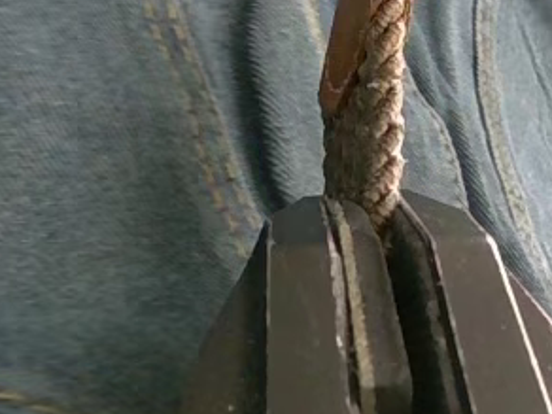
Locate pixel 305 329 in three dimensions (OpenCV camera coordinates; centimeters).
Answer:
(0.2, 1.0, 6.3)

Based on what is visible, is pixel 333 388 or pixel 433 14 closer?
pixel 333 388

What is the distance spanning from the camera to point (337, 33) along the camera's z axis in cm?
9.9

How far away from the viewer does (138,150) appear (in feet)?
0.401

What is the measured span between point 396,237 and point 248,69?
77 mm

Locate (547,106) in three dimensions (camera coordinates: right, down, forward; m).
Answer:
(0.111, -0.041, 0.299)

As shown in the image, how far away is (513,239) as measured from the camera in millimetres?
220

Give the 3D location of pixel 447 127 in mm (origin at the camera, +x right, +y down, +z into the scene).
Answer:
(49, -23, 213)

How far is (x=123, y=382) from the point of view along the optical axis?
0.100 meters

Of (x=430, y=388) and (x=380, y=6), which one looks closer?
(x=430, y=388)

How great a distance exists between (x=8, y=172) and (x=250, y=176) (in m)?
0.048

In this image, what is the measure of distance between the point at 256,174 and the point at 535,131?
17.7 centimetres

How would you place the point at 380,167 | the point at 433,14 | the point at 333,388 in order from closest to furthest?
the point at 333,388 → the point at 380,167 → the point at 433,14

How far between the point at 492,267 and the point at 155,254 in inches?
2.37

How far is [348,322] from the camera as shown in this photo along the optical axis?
6.5 centimetres

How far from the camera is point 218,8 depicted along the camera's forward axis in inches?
5.91

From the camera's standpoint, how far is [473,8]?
0.848ft

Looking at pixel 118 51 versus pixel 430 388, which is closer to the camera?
pixel 430 388

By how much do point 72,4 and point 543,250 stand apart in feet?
0.589

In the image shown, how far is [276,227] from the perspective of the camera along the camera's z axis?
7.7cm

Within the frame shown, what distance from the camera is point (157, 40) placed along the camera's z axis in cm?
13.5

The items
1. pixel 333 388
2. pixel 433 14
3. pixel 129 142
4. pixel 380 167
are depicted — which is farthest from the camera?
pixel 433 14

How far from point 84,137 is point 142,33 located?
0.090 feet
